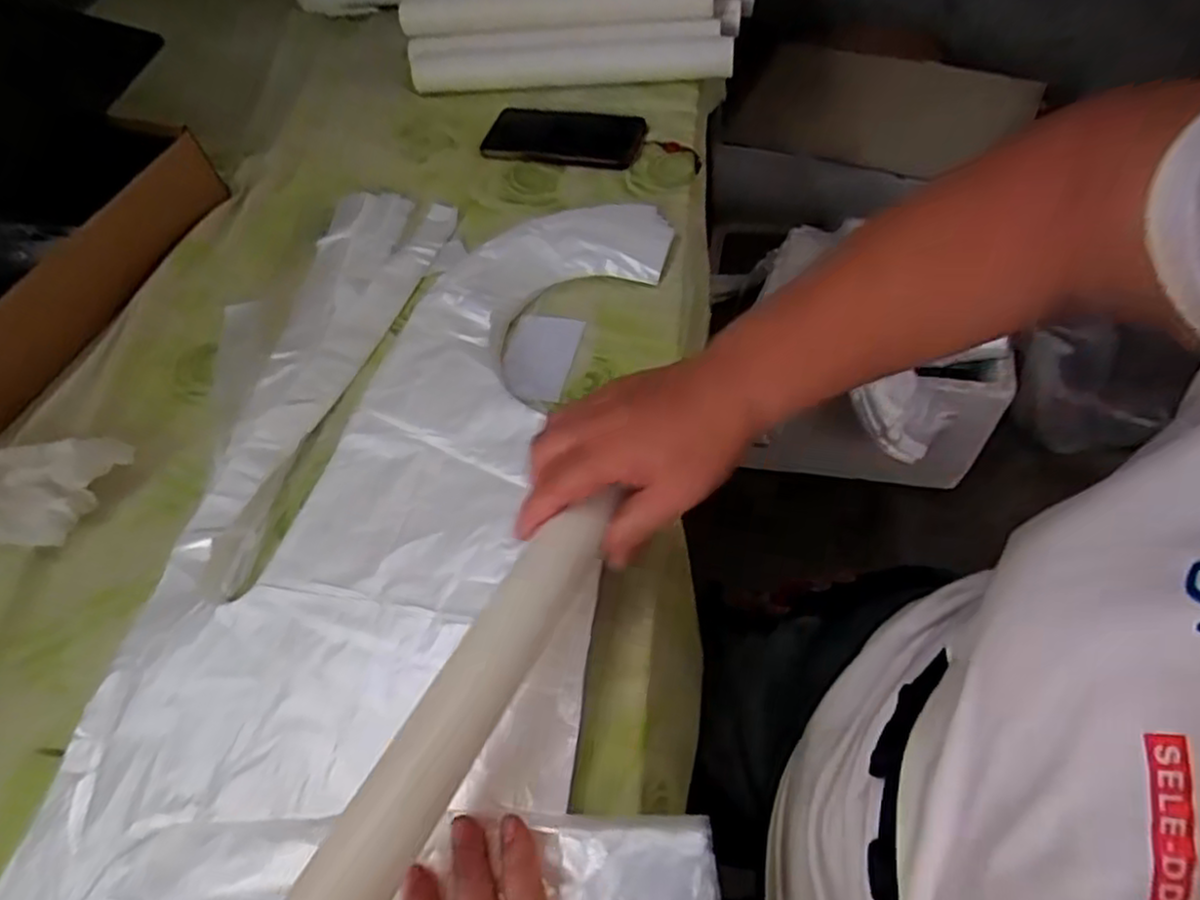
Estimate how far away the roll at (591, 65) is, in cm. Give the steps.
Edge pixels: (410, 77), (732, 56)
True size across the line of sight ≈ 35.9 cm
Size in pixels = √((732 - 410)² + (77 - 56)²) = 323 px
Focal length ≈ 700 px
Depth = focal length · true size / size in pixels = 700 · 35.9 / 323 = 77.8 cm
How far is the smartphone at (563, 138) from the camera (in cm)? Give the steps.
Edge pixels: (488, 130), (644, 144)
True size across the line of sight ≈ 16.5 cm
Size in pixels = √((644 - 488)² + (144 - 130)²) = 157 px
Depth = focal length · true size / size in pixels = 700 · 16.5 / 157 = 73.6 cm
